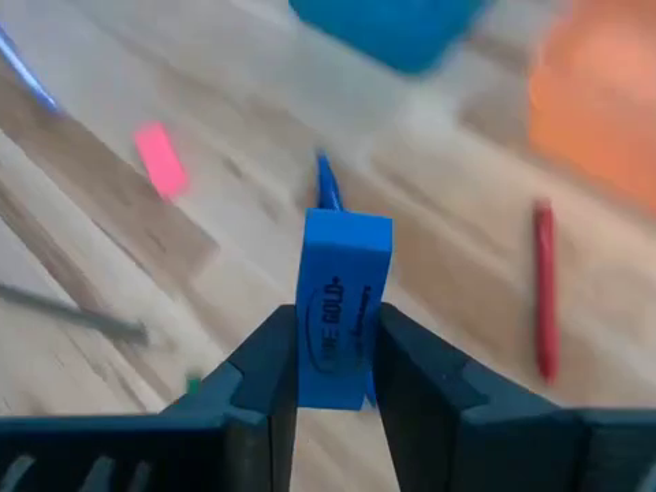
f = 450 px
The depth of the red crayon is 21.4 centimetres.
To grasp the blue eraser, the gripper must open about 1.8 centimetres.
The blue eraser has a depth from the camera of 9.1 centimetres.
